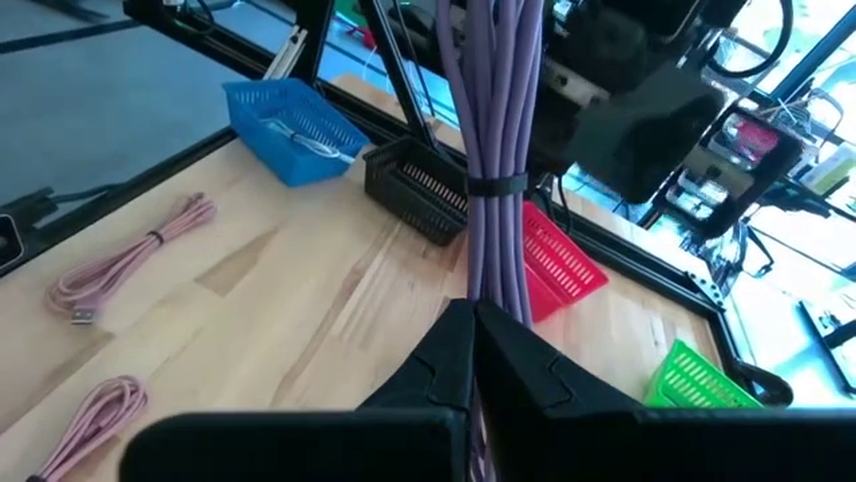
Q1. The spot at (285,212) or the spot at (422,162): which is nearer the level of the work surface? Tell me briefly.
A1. It's the spot at (285,212).

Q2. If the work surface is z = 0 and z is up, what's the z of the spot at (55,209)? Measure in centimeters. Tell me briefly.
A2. Its height is 2.0 centimeters.

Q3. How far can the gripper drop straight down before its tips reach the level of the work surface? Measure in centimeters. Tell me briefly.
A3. The tips are 26.9 centimeters up.

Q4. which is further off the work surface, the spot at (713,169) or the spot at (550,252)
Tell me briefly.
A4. The spot at (713,169) is higher.

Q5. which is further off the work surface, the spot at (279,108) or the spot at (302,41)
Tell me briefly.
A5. It's the spot at (302,41).

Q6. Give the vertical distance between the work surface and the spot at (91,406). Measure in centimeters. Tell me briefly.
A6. Its height is 1.5 centimeters.

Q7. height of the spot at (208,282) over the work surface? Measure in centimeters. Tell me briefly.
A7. Its height is 0.0 centimeters.

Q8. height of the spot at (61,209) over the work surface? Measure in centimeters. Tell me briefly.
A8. Its height is 1.6 centimeters.

